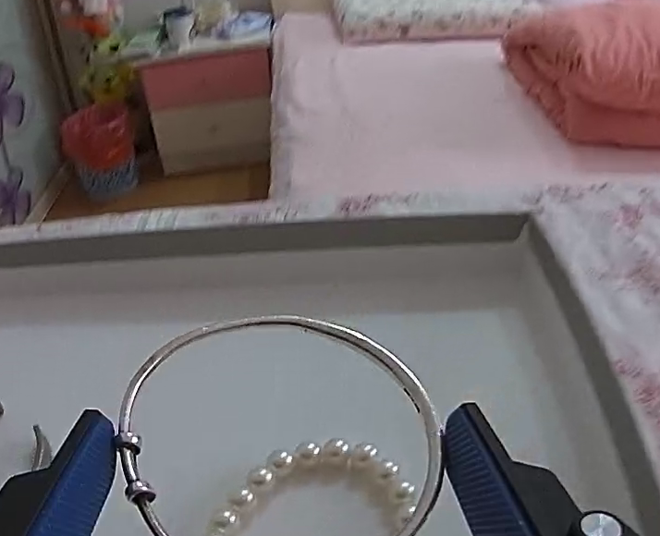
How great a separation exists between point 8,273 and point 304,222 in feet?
0.506

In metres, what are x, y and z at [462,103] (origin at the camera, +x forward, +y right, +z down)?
(1.207, 0.298, -0.363)

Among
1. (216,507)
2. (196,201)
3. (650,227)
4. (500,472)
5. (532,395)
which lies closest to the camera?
(500,472)

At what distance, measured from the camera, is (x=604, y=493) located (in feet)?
0.517

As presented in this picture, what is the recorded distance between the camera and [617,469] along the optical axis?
0.153 m

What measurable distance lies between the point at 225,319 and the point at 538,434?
0.457 ft

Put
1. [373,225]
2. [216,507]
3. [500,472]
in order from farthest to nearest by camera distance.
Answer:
[373,225], [216,507], [500,472]

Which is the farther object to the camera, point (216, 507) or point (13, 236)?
point (13, 236)

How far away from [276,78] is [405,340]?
4.631ft

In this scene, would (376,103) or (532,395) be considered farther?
(376,103)

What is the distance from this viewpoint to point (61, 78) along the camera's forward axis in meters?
1.985

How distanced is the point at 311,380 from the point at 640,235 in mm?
199

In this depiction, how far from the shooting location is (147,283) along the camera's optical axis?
25.8 cm

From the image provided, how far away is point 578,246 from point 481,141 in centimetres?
83.6

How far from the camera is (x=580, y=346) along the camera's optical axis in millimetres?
190

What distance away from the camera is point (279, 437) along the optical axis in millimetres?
195

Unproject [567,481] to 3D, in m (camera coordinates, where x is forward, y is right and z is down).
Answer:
(0.169, 0.080, 0.070)

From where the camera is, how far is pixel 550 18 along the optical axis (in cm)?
110.3

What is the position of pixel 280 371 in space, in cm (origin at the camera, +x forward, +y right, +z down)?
(22.0, -1.9, 4.1)

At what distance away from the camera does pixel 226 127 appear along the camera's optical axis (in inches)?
73.87

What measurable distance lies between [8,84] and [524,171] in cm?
160.3

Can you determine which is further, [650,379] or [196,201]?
[196,201]

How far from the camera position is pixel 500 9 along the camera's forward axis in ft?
5.089
